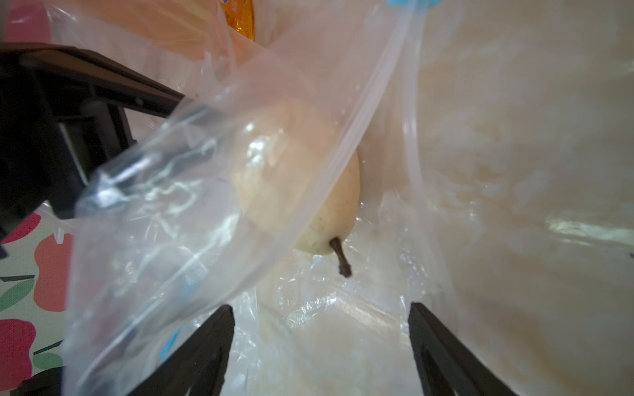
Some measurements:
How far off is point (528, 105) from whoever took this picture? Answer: The depth is 0.095 m.
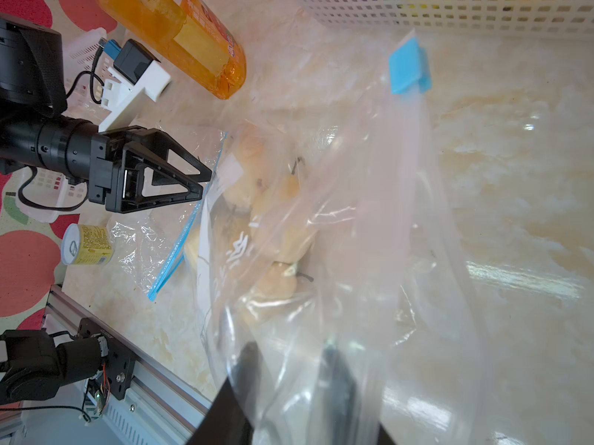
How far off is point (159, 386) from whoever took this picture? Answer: The depth is 0.380 m.
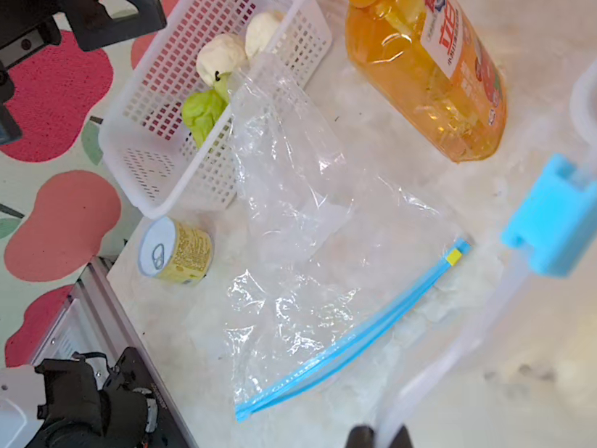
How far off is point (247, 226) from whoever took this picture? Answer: The depth is 0.657 m.
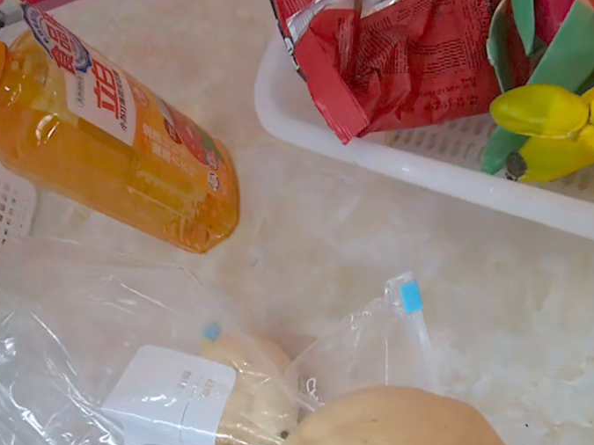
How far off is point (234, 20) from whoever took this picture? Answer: The depth is 0.586 m.
